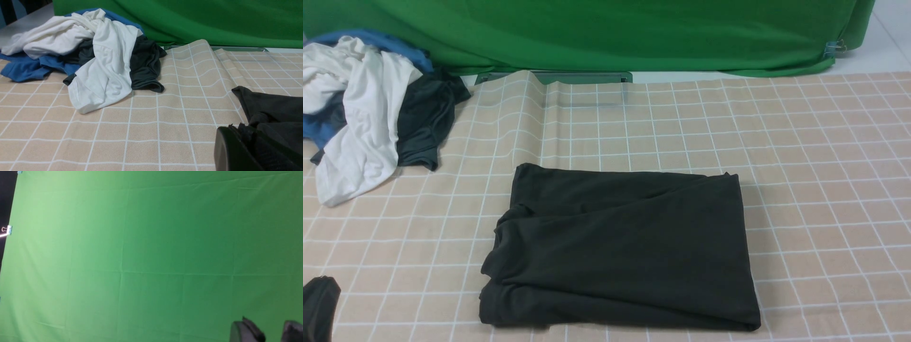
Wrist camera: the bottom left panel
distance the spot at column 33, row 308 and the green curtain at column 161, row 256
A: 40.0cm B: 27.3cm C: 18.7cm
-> A
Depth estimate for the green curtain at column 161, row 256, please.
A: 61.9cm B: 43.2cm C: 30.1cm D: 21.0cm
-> A
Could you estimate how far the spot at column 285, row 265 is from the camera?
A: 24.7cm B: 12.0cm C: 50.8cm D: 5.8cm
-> C
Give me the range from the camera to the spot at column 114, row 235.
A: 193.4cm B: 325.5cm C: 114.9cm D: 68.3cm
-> D
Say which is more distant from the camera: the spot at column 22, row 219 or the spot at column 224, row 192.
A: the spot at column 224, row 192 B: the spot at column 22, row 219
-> B
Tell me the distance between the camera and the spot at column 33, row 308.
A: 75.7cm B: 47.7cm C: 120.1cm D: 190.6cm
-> A
